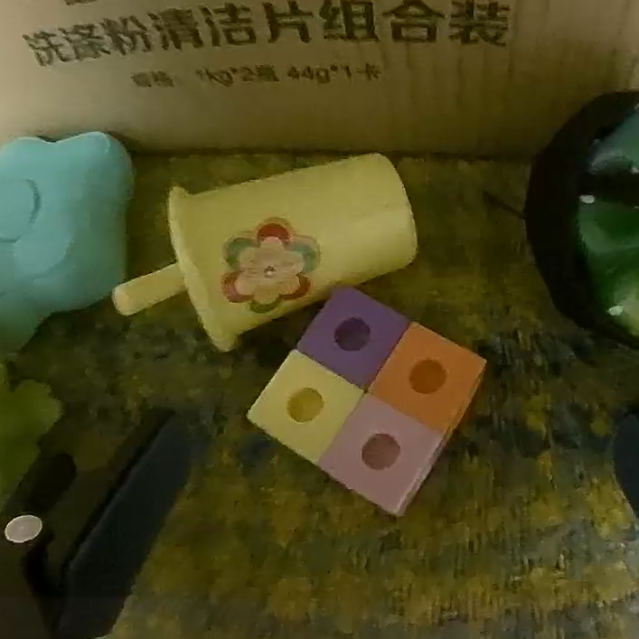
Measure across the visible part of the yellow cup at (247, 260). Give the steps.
True span ~ 6.8 cm
Edge pixels: (127, 281), (414, 233)
Span in the image = sqrt((414 - 127)**2 + (281 - 233)**2) = 291 px
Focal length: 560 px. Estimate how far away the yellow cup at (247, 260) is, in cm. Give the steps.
Depth = focal length * true span / span in the image = 560 * 6.8 / 291 = 13.1 cm
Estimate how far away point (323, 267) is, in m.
0.126
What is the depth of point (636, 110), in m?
0.103
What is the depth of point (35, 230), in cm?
13.7
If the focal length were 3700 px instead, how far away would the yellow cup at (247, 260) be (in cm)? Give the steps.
Depth = focal length * true span / span in the image = 3700 * 6.8 / 291 = 86.5 cm
